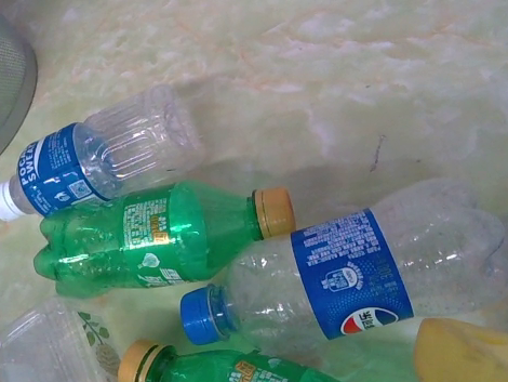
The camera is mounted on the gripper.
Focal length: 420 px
With the gripper camera view in mind, would the green bottle @ (172, 234) be narrower than 7 cm?
1: No 2: Yes
-> 2
Given the blue cap @ (196, 314), is the blue-labelled bottle @ (416, 254) left or right of it in the image?
1: right 2: left
-> 1
From the viewpoint of the camera, is the green bottle @ (172, 234) to the right or left of the blue-labelled bottle @ (416, 254)?
1: left 2: right
-> 1
The green bottle @ (172, 234) won't move. To reach it, does the blue cap @ (196, 314) go up or down in the image?
1: down 2: up
-> 2
Against the blue cap @ (196, 314), is the blue-labelled bottle @ (416, 254) down or up in the picture?
1: down 2: up
-> 2
